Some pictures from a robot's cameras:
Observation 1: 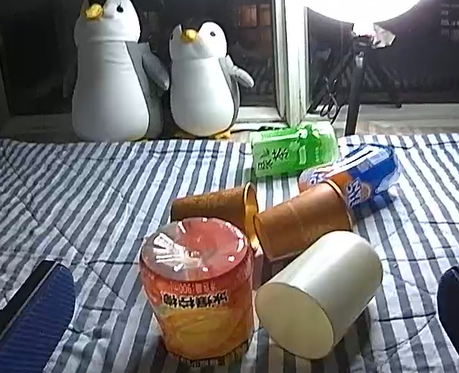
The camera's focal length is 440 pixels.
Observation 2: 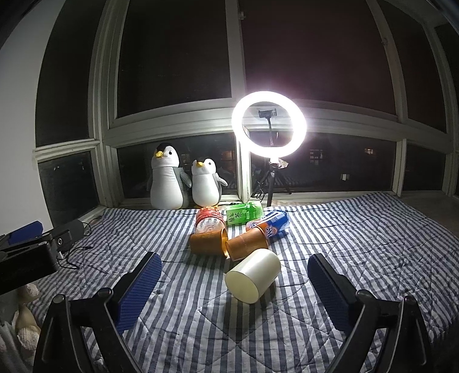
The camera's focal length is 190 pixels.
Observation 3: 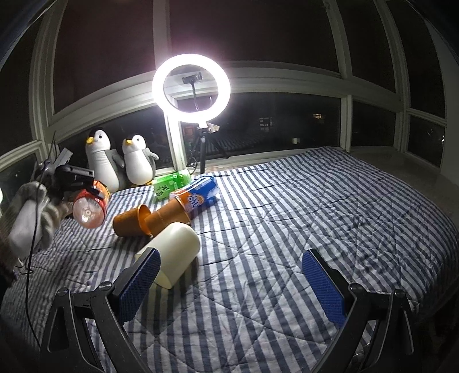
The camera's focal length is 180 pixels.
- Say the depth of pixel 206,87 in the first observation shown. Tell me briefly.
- 77.4 cm.
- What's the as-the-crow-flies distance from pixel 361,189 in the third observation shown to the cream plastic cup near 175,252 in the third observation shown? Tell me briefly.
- About 52.4 cm.
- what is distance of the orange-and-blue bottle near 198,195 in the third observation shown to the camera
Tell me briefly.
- Looks like 44.1 cm.
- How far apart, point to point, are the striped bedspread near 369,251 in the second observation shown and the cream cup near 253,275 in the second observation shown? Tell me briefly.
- Around 35.4 cm, point to point.
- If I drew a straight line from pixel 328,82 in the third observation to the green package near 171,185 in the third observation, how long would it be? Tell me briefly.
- Best guess: 87.9 cm.
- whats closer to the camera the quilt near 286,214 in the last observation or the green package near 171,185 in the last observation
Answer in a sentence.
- That would be the quilt.
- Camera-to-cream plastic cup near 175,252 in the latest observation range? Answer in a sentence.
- The camera is 25.5 cm from the cream plastic cup near 175,252 in the latest observation.
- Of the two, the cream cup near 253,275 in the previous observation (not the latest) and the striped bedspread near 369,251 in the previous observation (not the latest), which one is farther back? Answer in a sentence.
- The striped bedspread, it's more distant.
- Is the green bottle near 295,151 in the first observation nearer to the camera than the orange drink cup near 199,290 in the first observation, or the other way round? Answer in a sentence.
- It looks like the orange drink cup is nearer.
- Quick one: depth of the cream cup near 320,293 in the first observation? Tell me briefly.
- 31.9 cm from the camera.
